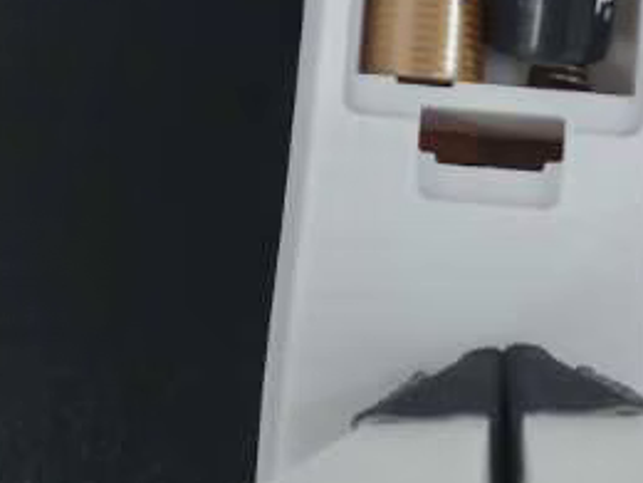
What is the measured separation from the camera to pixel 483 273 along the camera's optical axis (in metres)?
0.17

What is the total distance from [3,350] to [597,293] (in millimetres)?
73

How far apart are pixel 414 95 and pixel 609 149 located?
22 millimetres

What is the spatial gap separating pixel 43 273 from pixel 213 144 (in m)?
0.03

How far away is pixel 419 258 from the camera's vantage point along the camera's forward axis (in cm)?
17.0

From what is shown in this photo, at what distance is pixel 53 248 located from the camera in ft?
0.64

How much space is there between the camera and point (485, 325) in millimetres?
168

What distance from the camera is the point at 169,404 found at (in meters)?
0.19

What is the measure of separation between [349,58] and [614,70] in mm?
30

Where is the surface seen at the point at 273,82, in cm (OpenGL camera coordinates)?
(-0.6, 1.9, -19.5)

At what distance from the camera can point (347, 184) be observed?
172 millimetres

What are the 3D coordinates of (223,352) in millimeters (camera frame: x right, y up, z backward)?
(-12, -13, -193)

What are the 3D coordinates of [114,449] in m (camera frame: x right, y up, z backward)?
(-0.025, -0.025, -0.194)

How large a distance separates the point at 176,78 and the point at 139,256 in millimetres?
22

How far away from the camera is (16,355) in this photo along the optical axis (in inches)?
7.71

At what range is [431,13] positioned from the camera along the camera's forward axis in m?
0.17

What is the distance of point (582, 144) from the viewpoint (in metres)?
0.17
